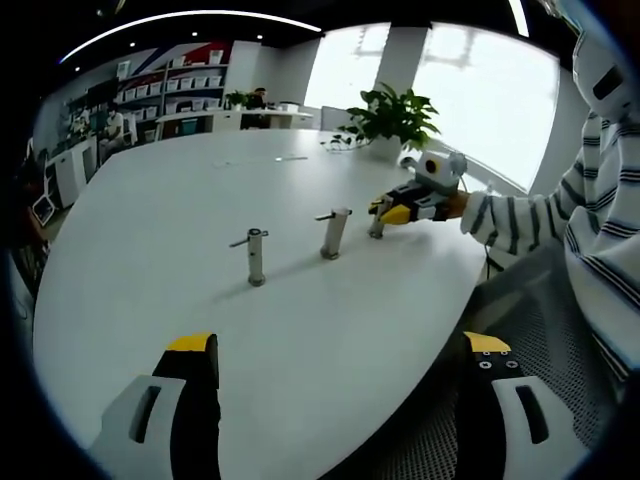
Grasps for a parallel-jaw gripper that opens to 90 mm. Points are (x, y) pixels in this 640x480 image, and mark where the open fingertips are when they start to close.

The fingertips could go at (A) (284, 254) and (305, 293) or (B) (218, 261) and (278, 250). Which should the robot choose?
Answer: B

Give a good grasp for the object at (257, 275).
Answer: [[241, 249], [272, 264]]

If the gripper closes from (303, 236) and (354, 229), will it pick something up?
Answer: Yes

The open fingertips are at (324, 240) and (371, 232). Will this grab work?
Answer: No

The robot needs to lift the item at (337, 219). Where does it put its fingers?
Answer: [[319, 223], [347, 244]]

